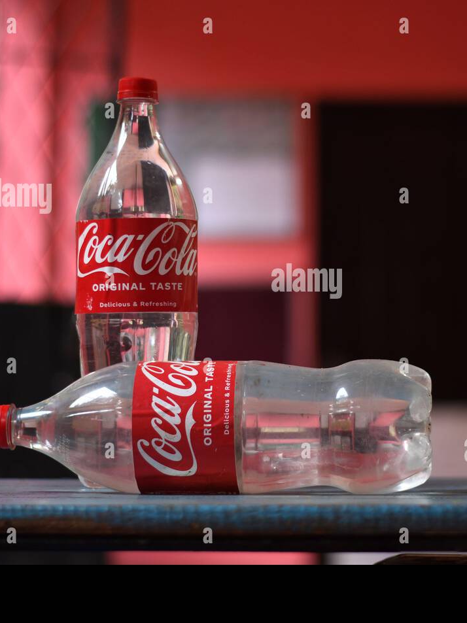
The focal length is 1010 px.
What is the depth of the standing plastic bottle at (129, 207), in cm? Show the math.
Edge pixels: (137, 76), (137, 361)
True span: about 28.6 cm
Apparent span = 361 - 76 = 285 px
Depth = focal length * true span / apparent span = 1010 * 28.6 / 285 = 101.4 cm
